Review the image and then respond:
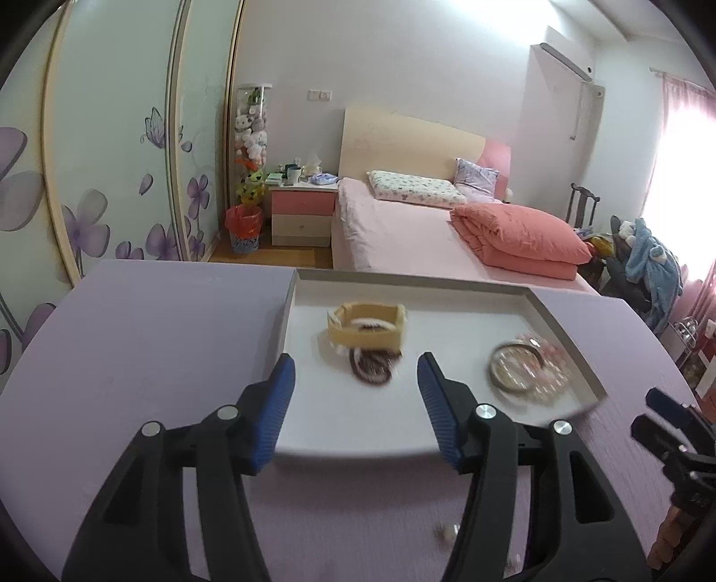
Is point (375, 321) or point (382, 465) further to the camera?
point (375, 321)

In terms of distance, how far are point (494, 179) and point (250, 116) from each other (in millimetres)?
1964

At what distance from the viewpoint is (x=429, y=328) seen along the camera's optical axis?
29.8 cm

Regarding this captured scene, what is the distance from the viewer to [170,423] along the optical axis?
0.162 m

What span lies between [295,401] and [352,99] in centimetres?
211.2

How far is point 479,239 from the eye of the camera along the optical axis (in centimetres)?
126.6

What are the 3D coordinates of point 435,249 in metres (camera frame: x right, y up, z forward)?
(0.351, 0.194, 1.210)

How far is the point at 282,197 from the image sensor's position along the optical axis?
1726 millimetres

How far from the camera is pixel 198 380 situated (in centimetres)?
20.2

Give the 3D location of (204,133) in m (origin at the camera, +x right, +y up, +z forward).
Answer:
(-0.948, 0.984, 1.298)

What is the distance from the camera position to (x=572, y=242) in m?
1.090

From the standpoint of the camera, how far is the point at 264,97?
4.942 feet

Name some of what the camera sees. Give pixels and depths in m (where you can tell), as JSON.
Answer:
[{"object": "dark bead bracelet", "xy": [372, 370]}, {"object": "tan watch", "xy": [367, 331], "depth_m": 0.242}, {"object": "white tray", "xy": [464, 335], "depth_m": 0.296}]

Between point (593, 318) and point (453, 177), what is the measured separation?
1972 millimetres

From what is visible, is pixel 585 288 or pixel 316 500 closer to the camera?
pixel 316 500

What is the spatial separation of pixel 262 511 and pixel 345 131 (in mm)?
2102

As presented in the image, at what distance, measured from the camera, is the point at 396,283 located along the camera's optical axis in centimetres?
32.6

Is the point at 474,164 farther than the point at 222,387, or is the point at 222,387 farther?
the point at 474,164
